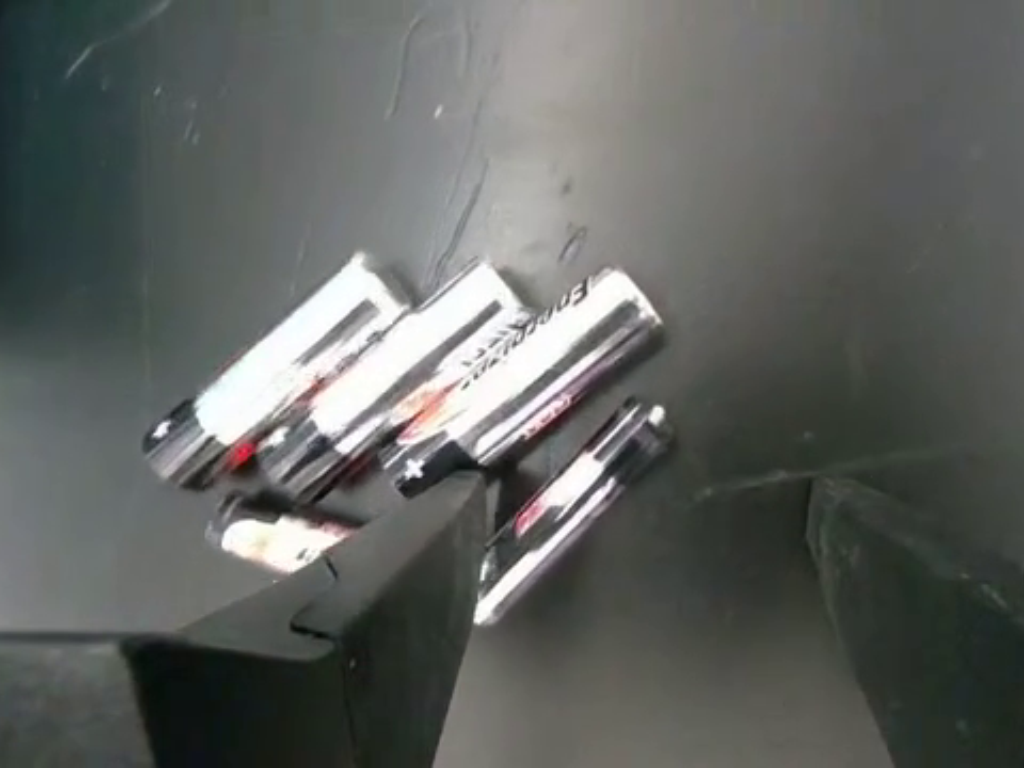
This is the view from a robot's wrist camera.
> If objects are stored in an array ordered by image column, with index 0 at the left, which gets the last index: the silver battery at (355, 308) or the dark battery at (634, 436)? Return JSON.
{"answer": "the dark battery"}
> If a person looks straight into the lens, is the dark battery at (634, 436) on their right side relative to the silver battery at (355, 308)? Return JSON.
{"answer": "no"}
